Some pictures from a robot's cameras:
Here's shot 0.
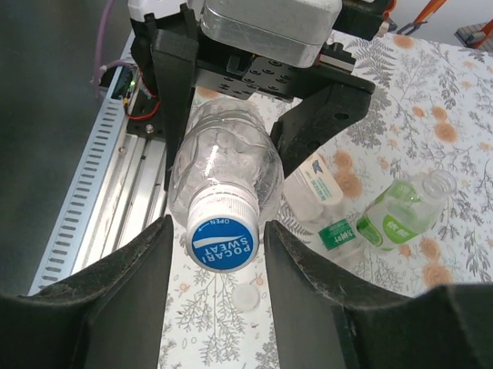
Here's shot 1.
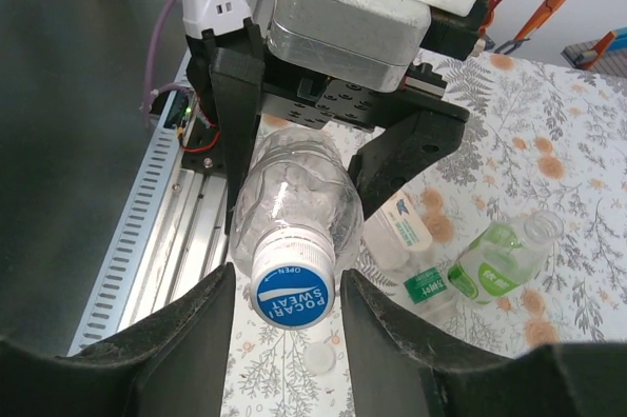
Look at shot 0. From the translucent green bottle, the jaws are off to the left as seen in the photo.
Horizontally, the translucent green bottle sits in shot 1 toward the right.
